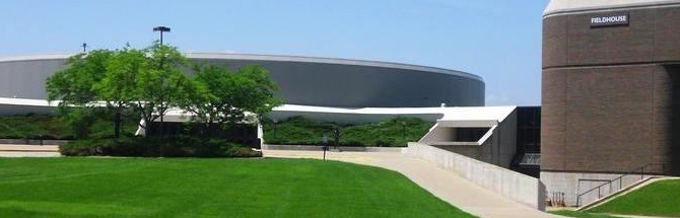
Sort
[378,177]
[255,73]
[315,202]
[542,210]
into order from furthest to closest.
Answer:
[255,73], [378,177], [542,210], [315,202]

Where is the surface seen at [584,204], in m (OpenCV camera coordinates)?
(14.29, 5.59, 54.80)

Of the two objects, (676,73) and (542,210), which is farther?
(676,73)

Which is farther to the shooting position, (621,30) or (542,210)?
(621,30)

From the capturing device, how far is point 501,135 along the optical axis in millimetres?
73891

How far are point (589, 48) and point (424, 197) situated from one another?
109 ft

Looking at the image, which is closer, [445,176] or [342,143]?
[445,176]

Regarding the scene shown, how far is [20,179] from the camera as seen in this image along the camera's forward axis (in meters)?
24.4

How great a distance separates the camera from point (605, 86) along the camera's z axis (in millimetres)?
55005

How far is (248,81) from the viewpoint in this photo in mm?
62673

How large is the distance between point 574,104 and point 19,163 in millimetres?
33859

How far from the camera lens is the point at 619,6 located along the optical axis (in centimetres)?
5433

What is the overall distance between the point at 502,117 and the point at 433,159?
27.3 m

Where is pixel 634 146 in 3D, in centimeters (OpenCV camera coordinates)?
(1713, 218, 5427)

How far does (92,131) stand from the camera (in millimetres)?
73924

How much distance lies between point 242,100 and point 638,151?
25.3 meters

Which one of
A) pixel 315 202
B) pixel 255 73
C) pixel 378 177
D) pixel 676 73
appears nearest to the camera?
pixel 315 202

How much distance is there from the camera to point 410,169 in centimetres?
4173

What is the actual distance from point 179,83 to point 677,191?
28219 mm

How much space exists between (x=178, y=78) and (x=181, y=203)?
36.5 metres

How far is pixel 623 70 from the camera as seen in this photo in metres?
54.4

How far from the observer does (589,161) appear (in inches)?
2192

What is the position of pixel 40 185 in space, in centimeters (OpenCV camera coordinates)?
(-707, 179, 2241)
